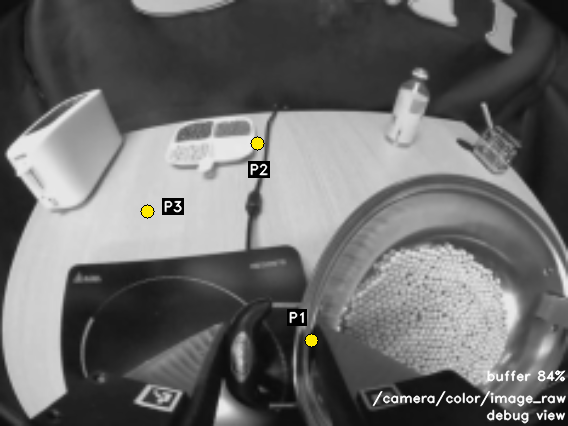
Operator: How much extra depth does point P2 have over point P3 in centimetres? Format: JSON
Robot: {"answer_cm": 11.4}
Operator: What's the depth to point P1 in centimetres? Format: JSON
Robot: {"answer_cm": 11.4}
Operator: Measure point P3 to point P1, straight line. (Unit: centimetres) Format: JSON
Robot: {"answer_cm": 30.8}
